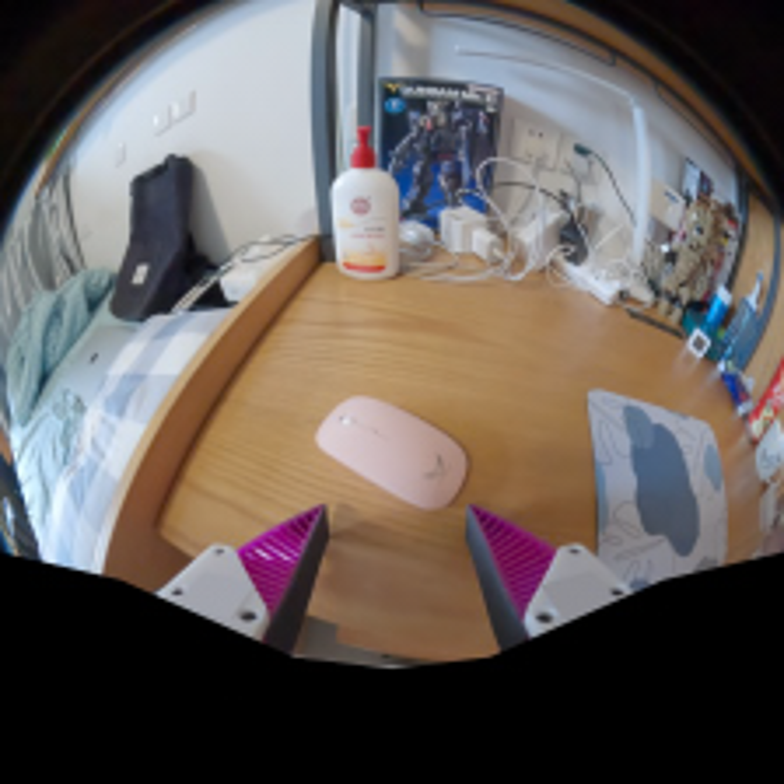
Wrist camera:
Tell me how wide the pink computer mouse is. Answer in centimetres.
5.5
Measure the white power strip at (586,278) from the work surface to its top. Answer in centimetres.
3.6
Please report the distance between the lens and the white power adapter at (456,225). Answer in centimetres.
41.5
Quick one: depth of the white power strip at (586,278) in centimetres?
38.8
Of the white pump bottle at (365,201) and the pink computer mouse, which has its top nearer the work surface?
pink computer mouse
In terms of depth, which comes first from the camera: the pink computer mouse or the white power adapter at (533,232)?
pink computer mouse
